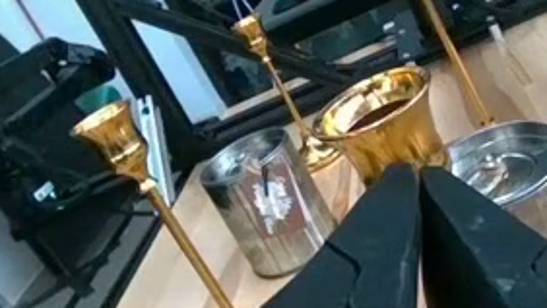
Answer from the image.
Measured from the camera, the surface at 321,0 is 1096 mm away.
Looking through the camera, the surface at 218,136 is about 847 mm away.
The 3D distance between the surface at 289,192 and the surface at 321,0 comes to 705 mm.
